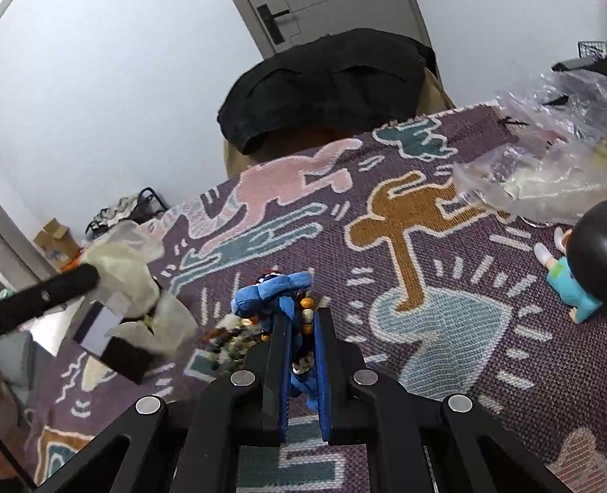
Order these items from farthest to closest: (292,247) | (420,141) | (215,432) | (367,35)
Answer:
1. (367,35)
2. (420,141)
3. (292,247)
4. (215,432)

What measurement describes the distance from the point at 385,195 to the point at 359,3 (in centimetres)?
145.1

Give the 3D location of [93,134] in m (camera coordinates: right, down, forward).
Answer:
(-1.346, -0.709, 1.541)

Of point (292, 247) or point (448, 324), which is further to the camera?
point (292, 247)

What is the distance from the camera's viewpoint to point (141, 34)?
1.203 metres

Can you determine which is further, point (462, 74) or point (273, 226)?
point (462, 74)

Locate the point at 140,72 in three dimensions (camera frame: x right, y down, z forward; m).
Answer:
(-0.914, -0.972, 1.346)

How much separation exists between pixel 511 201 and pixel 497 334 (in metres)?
0.103

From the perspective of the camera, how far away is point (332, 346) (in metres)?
0.096

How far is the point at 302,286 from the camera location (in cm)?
12.5

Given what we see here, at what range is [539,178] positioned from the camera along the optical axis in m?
0.179

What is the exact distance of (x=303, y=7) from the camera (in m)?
1.194

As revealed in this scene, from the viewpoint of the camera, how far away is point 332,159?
440 mm

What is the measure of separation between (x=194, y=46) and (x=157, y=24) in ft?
0.879

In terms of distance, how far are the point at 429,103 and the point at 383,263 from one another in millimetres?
417

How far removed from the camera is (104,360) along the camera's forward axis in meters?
0.250

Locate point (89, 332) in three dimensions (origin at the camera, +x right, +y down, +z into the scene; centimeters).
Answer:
(-27.8, 11.3, 31.8)

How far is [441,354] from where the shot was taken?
192 mm

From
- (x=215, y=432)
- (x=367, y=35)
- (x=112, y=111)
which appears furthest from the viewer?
(x=112, y=111)

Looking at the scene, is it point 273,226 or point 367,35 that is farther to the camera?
point 367,35

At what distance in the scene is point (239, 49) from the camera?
133.5 centimetres

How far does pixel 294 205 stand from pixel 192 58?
1.449m

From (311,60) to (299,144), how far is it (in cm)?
19.4
